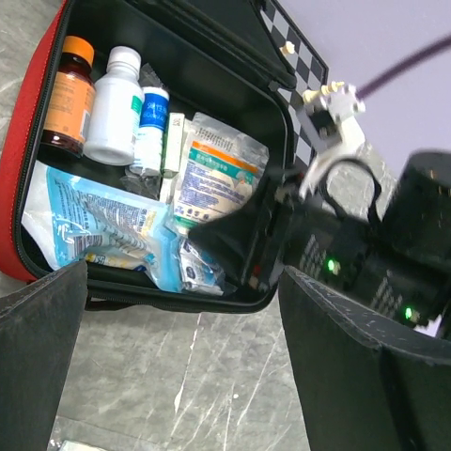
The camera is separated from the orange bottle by 28.3 cm.
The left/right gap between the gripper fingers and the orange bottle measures 9.3 cm to the left.
